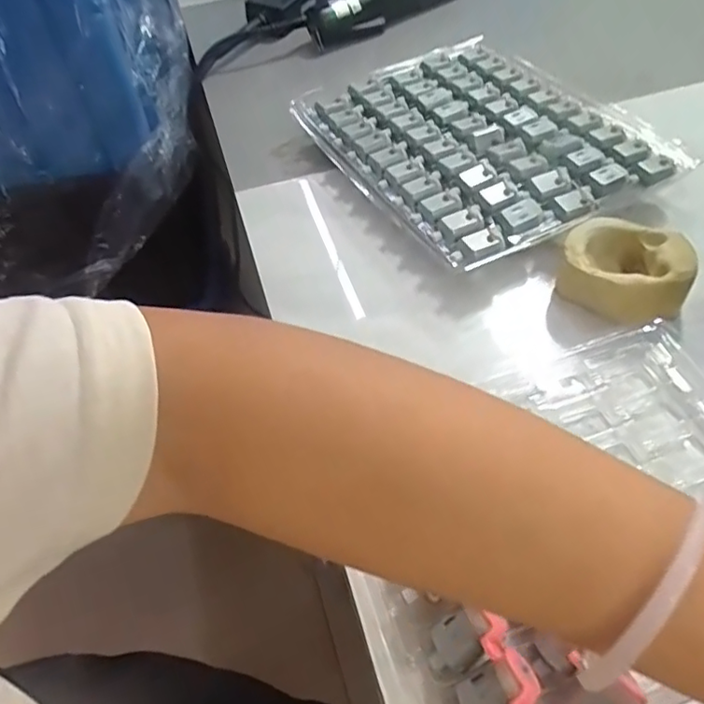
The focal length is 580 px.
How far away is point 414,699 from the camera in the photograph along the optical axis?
0.236 metres

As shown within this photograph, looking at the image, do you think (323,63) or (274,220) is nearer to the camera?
(274,220)

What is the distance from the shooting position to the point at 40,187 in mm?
569

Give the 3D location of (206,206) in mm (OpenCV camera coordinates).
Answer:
(-181, -181, 710)

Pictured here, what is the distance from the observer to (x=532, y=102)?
1.548 ft

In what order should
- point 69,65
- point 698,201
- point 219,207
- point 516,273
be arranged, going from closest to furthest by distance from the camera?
1. point 516,273
2. point 698,201
3. point 69,65
4. point 219,207

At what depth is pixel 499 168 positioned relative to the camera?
1.342 feet

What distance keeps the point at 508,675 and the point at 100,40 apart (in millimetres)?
587

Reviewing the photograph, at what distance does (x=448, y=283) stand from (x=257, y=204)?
0.179 m

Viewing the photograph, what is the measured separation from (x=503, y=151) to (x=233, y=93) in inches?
13.32

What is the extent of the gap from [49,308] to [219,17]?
0.781m

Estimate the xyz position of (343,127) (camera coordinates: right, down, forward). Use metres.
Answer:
(-0.008, -0.180, 0.459)

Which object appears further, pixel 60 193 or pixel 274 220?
pixel 60 193

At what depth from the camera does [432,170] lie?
0.418 m

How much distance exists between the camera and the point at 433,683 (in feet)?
0.782

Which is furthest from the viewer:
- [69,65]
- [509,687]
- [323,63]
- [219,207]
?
[219,207]

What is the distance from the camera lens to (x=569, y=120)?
446mm

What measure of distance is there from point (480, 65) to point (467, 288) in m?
0.256

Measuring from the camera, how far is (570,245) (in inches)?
13.83

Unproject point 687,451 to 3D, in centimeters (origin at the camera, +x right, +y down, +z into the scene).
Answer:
(16.9, 5.0, 30.0)

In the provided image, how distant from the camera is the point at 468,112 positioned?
1.522ft

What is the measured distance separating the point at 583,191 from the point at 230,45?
42.4cm

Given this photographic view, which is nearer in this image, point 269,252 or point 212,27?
point 269,252
